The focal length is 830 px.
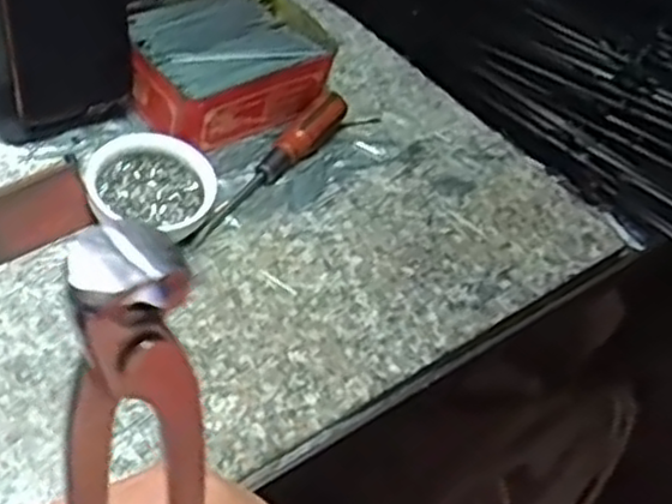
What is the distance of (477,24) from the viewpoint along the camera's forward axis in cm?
65.0

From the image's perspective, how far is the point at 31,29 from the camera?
0.458 metres

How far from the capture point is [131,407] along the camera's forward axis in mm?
399

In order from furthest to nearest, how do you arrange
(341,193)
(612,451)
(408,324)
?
(612,451), (341,193), (408,324)

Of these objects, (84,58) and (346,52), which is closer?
(84,58)

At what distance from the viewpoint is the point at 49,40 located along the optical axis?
0.466m

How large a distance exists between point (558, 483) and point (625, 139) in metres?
0.474

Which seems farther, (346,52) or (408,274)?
(346,52)

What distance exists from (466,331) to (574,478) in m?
0.540

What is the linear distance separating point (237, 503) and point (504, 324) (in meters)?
0.288

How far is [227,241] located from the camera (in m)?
0.486

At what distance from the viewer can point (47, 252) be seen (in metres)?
0.439

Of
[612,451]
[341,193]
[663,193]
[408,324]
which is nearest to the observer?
[408,324]

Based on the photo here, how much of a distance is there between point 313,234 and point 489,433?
1.687ft

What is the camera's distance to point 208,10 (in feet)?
1.848

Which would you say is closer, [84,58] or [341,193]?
[84,58]

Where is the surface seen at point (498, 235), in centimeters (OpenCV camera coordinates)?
(9.1, -1.0, 55.1)

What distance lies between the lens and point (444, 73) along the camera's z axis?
2.110ft

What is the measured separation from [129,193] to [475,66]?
0.288 meters

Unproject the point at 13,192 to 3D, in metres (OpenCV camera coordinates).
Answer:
(-0.179, -0.034, 0.440)

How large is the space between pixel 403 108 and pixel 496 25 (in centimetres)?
10.0

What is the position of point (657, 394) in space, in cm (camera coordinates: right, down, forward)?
(39.8, 18.6, 125.7)

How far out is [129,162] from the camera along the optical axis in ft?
1.588
